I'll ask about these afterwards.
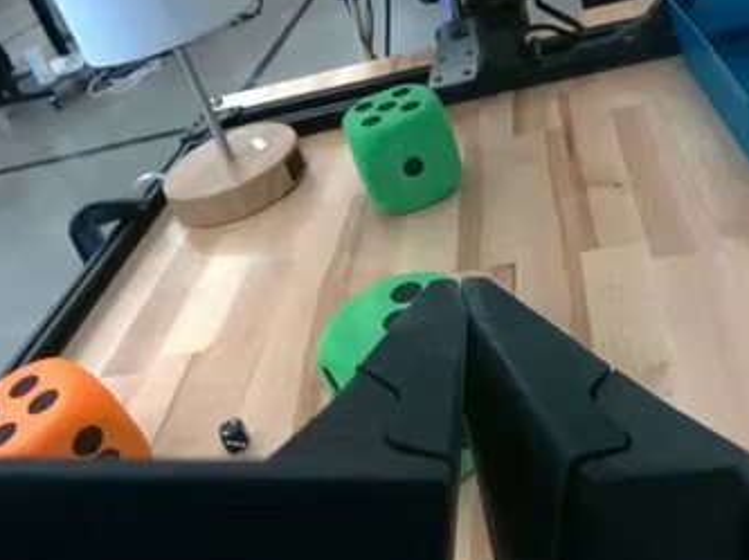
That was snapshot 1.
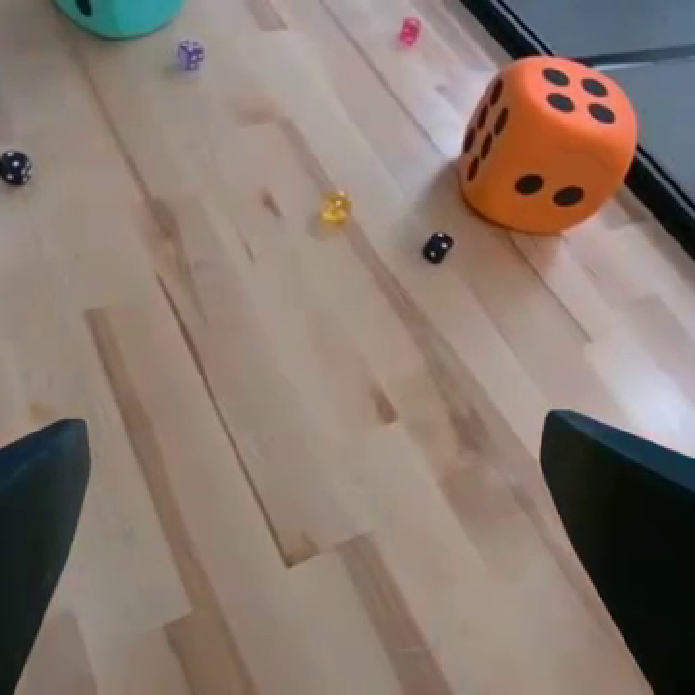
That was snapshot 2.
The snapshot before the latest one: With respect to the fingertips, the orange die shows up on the left side of the frame.
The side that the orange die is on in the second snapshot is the right.
